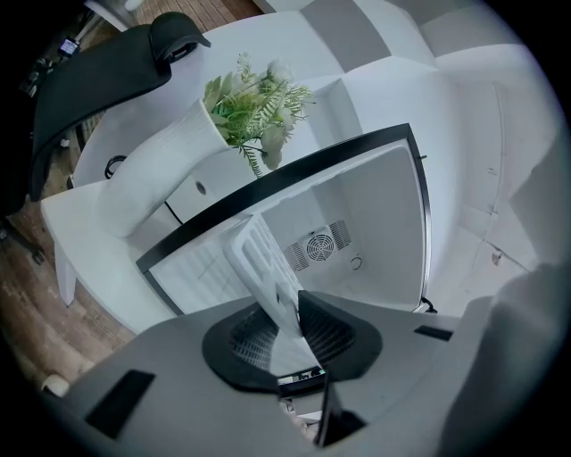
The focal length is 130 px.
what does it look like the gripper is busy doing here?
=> handling a white slotted rack
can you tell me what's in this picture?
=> a gripper holds a white slotted piece in front of an open white box with a dark rim, with a white vase of greenery and a black chair nearby.
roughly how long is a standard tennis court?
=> it's about 23.8 meters long.
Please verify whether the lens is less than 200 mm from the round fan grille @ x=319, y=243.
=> No.
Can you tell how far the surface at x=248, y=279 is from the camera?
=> 72 mm.
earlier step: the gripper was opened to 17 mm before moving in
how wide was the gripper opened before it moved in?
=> 17 mm
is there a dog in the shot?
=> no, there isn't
